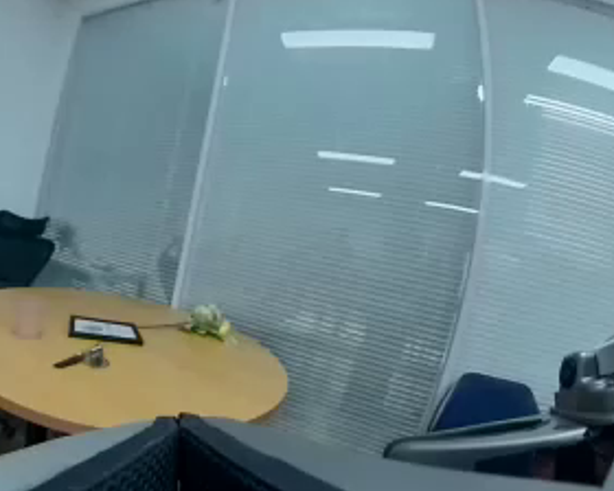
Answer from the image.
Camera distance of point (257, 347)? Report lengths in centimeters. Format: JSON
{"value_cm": 109.7}
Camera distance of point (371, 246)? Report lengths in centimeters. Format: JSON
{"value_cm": 126.4}
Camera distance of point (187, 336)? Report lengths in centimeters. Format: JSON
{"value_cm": 98.8}
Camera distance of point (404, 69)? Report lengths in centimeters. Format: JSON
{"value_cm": 128.5}
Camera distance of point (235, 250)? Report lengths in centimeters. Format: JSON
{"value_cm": 133.0}
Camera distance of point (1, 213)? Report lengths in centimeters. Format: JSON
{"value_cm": 125.1}
